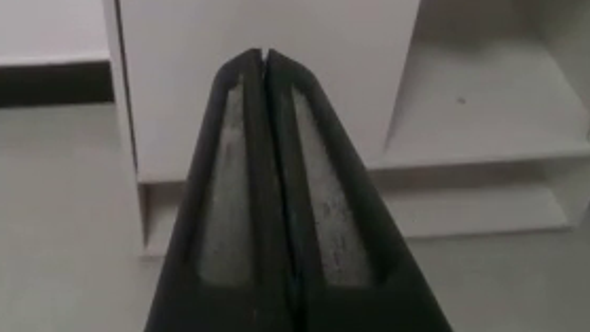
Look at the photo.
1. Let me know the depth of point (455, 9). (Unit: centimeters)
About 94.1 centimeters.
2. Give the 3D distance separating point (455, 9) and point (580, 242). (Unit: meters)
About 0.332 meters.
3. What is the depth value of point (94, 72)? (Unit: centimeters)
About 93.3 centimeters.
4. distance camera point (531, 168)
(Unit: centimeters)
About 94.2 centimeters.
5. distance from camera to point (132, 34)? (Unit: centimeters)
About 55.4 centimeters.
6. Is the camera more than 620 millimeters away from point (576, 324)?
Yes.
